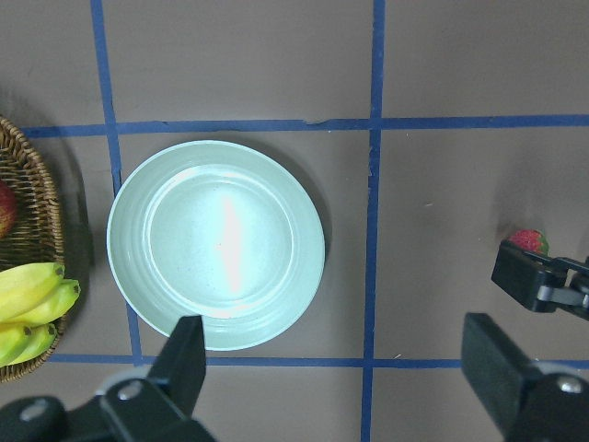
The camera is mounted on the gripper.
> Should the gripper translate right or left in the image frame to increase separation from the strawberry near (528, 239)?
Left.
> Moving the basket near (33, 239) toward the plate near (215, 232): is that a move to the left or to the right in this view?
Right.
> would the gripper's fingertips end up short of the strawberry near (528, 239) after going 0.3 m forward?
No.
